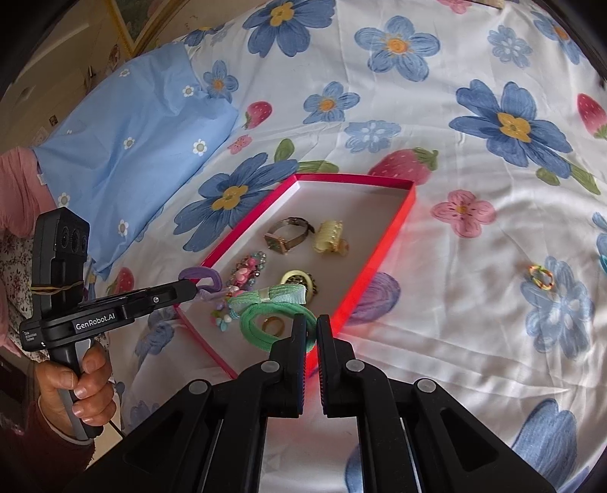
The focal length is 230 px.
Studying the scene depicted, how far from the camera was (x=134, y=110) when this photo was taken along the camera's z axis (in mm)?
510

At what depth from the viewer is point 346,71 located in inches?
15.64

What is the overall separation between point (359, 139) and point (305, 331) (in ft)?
1.350

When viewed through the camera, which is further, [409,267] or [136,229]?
[136,229]

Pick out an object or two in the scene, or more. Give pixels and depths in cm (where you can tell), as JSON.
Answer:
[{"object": "floral bedsheet", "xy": [474, 322], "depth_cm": 15.1}, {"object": "gold ring", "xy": [273, 325]}]

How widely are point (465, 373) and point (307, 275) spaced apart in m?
0.169

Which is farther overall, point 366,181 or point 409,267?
point 366,181

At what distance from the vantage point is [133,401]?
18.8 centimetres

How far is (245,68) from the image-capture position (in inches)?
19.10

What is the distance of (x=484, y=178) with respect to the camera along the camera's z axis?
0.236 metres

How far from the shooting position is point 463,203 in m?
0.232

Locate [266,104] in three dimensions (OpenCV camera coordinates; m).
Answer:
(-0.119, -0.445, 0.554)

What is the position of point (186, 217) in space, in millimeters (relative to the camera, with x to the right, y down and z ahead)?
(-264, -92, 453)

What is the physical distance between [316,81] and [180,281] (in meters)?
0.542

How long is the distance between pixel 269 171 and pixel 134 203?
411 mm

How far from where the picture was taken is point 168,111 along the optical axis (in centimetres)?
58.0

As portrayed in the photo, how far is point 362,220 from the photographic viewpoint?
0.910 ft

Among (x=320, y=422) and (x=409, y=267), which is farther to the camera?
(x=409, y=267)
